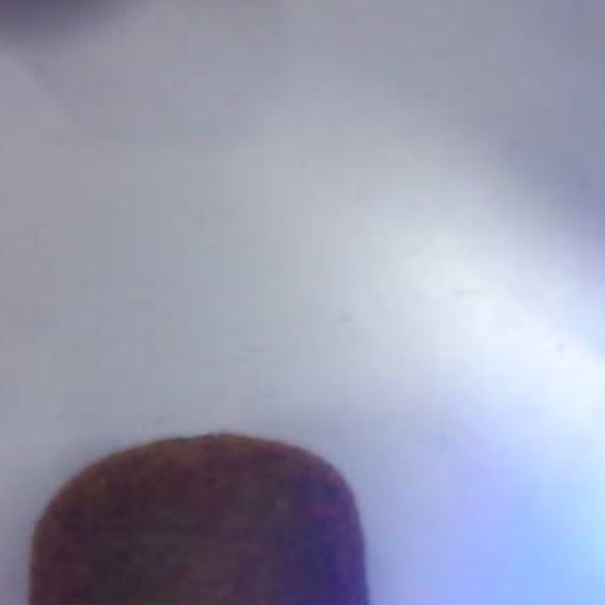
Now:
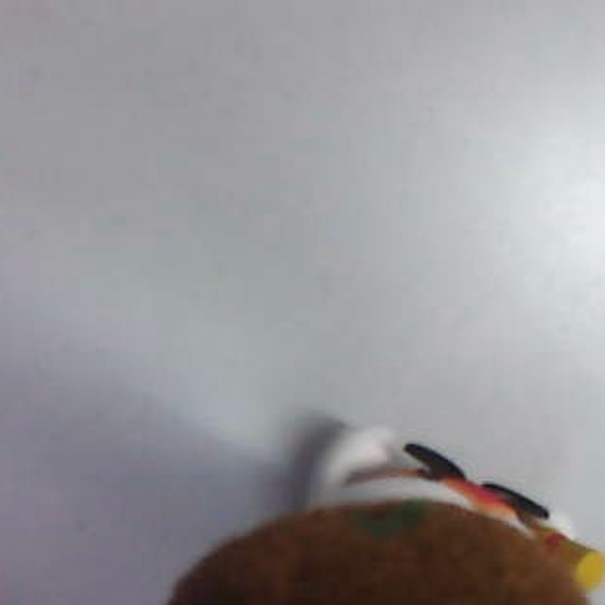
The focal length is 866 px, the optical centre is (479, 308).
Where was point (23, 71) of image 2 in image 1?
out of view
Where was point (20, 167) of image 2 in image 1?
out of view
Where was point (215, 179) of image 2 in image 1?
out of view
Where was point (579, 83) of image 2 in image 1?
out of view
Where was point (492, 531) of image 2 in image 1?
on the gripper
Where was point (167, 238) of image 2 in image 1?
out of view
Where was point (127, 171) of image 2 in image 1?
out of view
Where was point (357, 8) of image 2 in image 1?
out of view
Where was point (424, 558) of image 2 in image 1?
on the gripper
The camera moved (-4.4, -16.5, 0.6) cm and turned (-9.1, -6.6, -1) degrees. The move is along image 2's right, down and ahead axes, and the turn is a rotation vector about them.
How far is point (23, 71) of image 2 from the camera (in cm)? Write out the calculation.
Same point in image 1: out of view, so can't triangulate
Depth by eye ≈ 15.2 cm
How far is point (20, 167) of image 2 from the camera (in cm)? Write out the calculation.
Same point in image 1: out of view, so can't triangulate
Depth by eye ≈ 15.2 cm
